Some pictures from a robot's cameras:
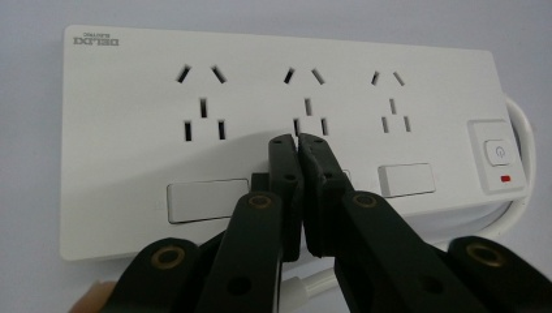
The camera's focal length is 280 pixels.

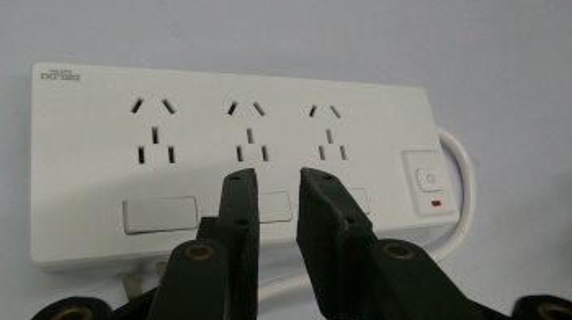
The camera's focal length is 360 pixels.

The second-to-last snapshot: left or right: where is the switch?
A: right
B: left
A
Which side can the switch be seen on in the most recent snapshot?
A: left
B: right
A
